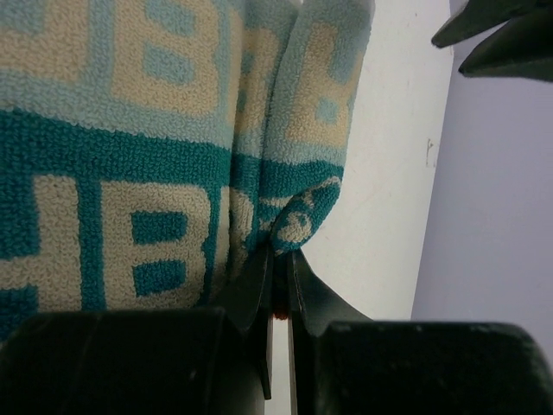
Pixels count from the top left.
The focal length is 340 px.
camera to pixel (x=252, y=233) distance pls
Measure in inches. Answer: 5.0 inches
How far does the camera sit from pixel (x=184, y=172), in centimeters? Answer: 10.1 centimeters
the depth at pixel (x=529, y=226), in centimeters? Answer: 55.6 centimeters
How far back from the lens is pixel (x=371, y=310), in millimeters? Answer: 359 millimeters
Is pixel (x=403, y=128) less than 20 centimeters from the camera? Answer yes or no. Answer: No
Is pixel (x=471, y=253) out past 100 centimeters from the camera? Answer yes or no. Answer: No
